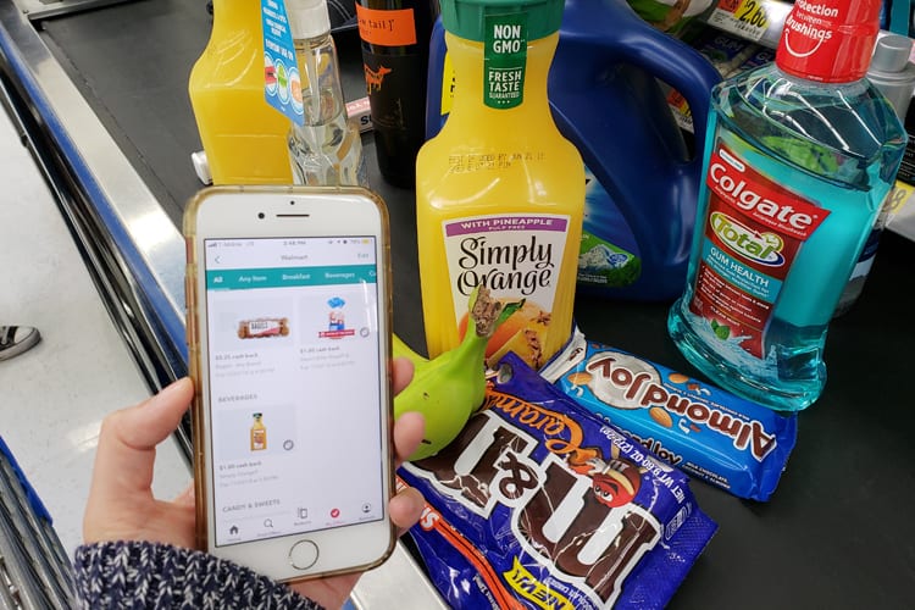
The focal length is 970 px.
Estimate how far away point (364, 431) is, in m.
0.482
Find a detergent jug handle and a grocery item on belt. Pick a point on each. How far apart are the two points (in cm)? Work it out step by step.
Detergent jug handle: at (677, 76), depth ≈ 53.4 cm
Grocery item on belt: at (680, 416), depth ≈ 51.5 cm
Difference in the image plane ≈ 18.5 cm
Depth difference = 53.4 - 51.5 = 1.9 cm
Total distance = √(difference in the image plane² + depth difference²) = √(18.5² + 1.9²) = 18.6 cm
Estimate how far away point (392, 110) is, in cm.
68.4
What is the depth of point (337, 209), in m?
0.479
